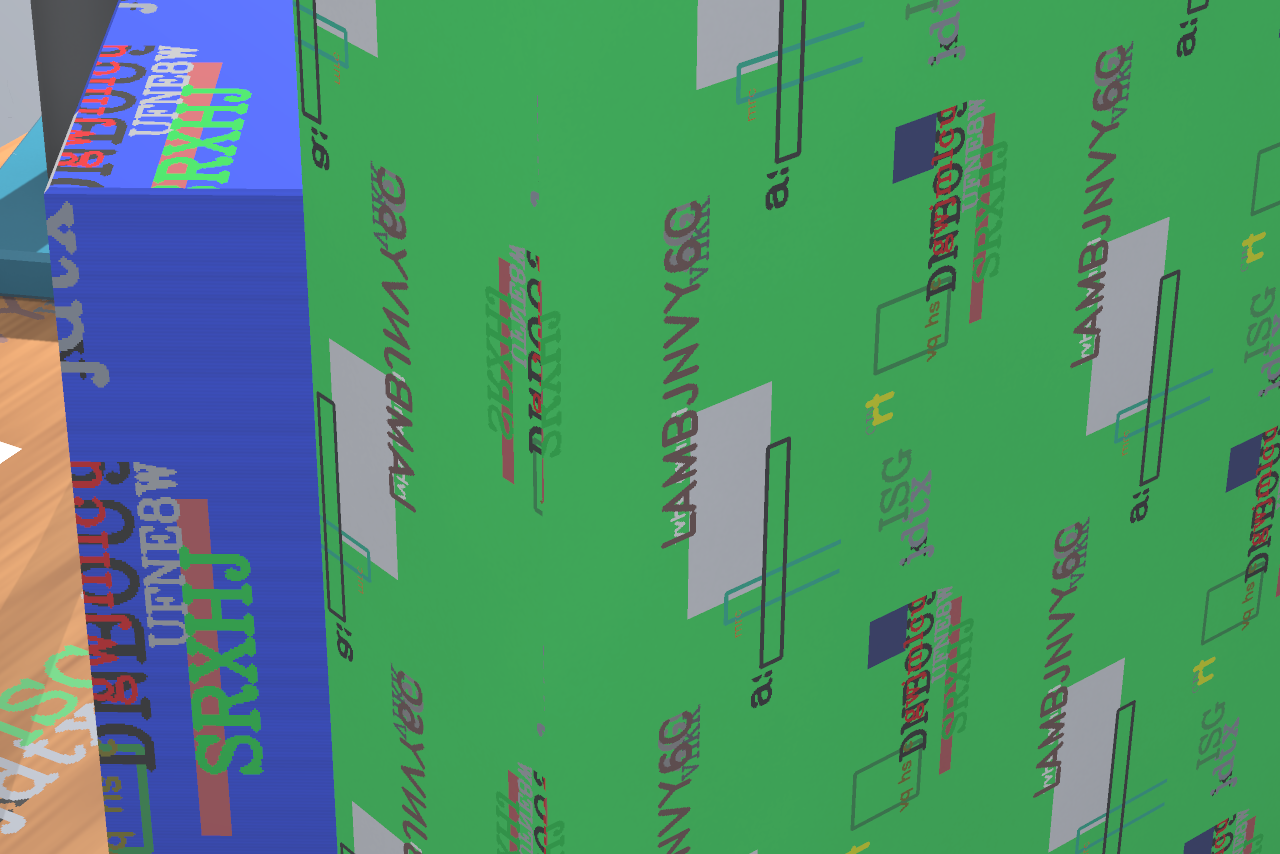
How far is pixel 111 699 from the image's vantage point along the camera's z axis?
21.45 inches

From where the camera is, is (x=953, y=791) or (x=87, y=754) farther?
(x=87, y=754)

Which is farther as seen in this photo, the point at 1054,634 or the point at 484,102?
the point at 1054,634

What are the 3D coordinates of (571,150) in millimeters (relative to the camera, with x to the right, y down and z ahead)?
(-8, -33, 377)

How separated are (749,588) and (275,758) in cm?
14.7

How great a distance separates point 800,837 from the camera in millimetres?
462

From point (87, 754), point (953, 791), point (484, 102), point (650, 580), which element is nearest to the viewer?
point (484, 102)

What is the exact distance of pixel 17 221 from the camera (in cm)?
90.4

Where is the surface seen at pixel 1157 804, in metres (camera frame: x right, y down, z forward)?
(0.086, 0.063, 0.524)

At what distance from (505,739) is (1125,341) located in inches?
4.46

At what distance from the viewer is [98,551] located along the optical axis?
0.530 m

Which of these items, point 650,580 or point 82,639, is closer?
point 650,580

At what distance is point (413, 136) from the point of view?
15.51 inches

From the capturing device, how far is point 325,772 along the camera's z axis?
0.552 metres

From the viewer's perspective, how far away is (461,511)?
0.414m

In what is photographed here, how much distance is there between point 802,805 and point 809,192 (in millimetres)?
100

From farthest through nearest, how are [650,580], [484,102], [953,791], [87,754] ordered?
[87,754], [953,791], [650,580], [484,102]

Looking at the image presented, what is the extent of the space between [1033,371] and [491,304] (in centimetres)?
9.8

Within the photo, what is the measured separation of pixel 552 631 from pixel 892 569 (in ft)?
0.210

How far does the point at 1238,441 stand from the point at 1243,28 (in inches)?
2.90

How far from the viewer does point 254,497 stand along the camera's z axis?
0.524 meters

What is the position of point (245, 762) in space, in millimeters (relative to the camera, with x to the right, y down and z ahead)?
(-69, 59, 551)

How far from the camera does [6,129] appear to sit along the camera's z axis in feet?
6.929
